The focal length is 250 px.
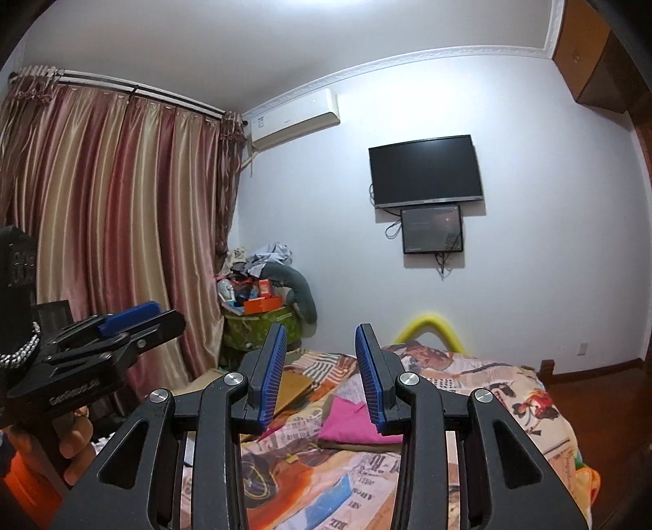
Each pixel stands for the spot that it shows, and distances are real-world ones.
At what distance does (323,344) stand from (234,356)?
72.2 centimetres

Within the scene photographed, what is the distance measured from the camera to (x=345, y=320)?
73.64 inches

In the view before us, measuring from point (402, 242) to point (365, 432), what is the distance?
4.138 ft

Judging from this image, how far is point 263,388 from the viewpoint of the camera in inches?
2.82

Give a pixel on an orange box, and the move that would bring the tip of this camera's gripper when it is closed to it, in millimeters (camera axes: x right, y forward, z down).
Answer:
(263, 304), offset (-382, 1561, 196)

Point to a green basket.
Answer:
(261,330)

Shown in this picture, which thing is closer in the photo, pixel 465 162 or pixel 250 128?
pixel 465 162

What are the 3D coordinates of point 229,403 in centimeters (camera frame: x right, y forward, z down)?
(-2.7, 6.4, 4.0)

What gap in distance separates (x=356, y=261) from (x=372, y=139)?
2.988 feet

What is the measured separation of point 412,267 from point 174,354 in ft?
5.72

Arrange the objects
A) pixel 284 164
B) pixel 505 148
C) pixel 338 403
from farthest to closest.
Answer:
pixel 284 164 > pixel 505 148 > pixel 338 403

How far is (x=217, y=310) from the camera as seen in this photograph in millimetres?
1834

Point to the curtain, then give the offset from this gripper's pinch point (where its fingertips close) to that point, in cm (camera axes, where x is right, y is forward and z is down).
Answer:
[122,228], offset (-131.0, 115.9, -31.3)

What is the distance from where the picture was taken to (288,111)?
1.79 meters

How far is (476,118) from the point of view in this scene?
122.9cm

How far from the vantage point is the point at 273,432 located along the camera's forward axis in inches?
21.50

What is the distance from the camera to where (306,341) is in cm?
206.0

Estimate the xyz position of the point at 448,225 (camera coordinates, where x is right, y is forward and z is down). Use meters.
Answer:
(0.795, 1.380, -0.274)

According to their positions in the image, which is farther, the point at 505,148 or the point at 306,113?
the point at 306,113

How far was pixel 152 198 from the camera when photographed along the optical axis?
1486 millimetres
